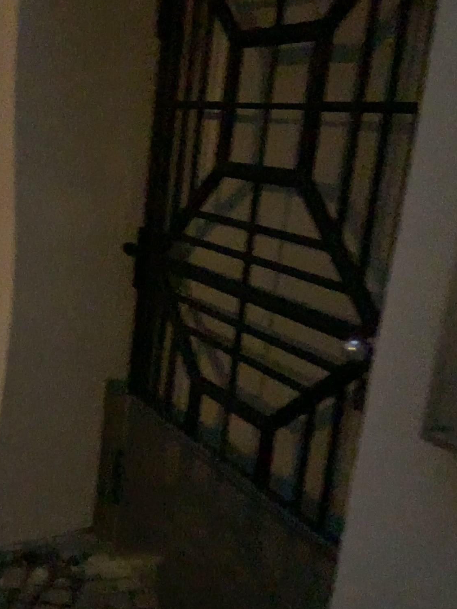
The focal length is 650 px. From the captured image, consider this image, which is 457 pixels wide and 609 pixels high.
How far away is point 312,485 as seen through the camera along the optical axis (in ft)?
5.70

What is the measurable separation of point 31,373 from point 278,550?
1009 millimetres

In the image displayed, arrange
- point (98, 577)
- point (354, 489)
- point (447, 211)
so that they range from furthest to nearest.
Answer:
point (98, 577) → point (354, 489) → point (447, 211)

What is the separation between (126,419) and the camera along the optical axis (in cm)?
220

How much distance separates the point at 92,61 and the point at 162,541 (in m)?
1.53

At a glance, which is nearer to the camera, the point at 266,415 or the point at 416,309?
the point at 416,309

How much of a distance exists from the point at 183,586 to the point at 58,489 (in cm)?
59

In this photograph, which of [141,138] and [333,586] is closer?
[333,586]

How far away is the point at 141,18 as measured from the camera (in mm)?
2018

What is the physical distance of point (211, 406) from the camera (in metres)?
2.07

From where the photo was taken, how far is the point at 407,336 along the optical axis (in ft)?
2.91

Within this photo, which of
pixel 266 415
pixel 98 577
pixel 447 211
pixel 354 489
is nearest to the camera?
pixel 447 211

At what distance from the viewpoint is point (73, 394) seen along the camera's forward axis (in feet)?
7.32

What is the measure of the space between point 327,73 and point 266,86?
0.22m

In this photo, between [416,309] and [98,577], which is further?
[98,577]

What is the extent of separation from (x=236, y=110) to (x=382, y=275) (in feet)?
2.64

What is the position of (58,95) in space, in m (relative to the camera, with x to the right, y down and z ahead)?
(-0.52, -0.64, 1.94)

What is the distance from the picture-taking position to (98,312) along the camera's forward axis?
2.20 metres

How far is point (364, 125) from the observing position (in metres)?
1.54

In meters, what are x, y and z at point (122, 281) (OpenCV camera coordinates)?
(-0.36, -0.08, 2.21)

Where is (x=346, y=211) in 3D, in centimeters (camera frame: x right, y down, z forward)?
(27, -22, 151)

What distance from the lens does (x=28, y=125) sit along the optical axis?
6.44 feet

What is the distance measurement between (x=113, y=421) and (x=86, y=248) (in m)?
0.62
